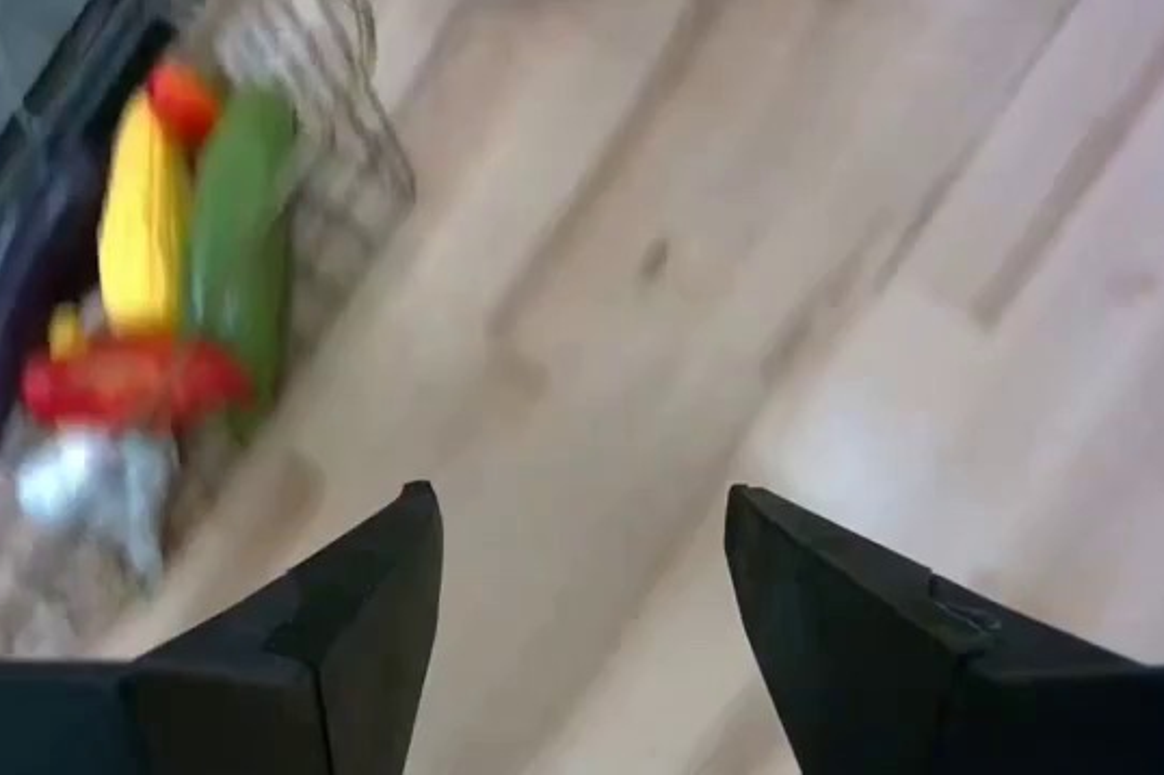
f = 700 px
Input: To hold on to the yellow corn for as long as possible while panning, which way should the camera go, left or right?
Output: left
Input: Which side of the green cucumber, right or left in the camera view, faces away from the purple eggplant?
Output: right
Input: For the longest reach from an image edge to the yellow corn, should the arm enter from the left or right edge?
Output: right
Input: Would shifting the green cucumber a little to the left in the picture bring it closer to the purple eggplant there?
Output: yes
